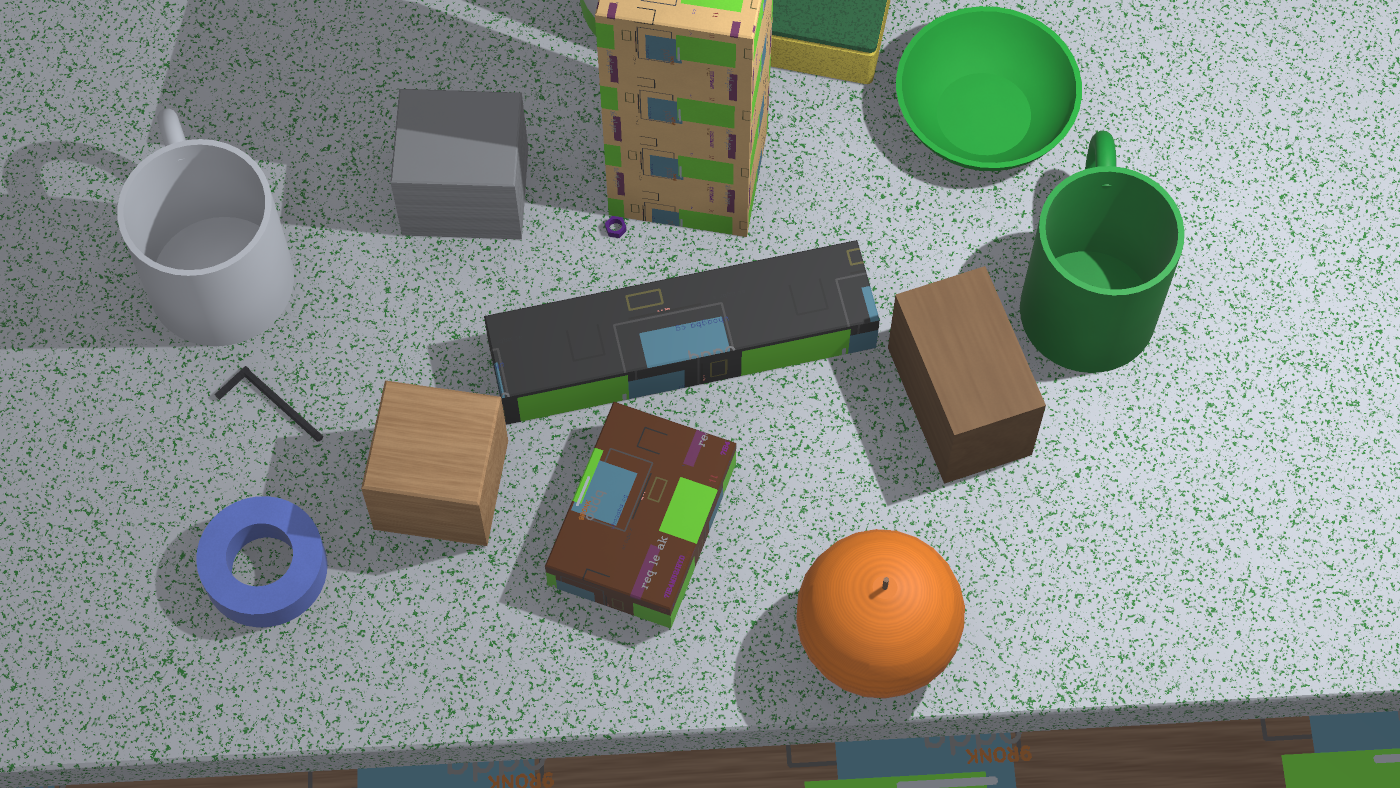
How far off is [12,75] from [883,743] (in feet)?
2.75

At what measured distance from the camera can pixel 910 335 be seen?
1317mm

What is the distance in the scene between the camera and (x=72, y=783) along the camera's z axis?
1314 millimetres

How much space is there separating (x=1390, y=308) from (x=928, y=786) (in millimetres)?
689

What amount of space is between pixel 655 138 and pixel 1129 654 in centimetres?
33.5

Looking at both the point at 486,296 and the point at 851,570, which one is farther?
the point at 486,296

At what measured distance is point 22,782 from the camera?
4.291 feet

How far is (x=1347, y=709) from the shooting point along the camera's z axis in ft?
4.34

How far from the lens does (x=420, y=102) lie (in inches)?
53.83

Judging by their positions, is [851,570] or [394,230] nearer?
[851,570]

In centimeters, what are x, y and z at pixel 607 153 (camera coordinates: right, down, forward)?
(-4.5, -11.8, 134.6)

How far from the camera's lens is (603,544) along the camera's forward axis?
4.280 ft

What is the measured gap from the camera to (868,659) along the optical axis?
1.25 meters

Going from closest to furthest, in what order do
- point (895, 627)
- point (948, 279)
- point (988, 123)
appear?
1. point (895, 627)
2. point (948, 279)
3. point (988, 123)

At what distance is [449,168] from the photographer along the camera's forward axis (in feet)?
4.44

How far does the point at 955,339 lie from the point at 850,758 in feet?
2.37

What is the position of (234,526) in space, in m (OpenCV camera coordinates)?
(-0.223, 0.063, 1.319)
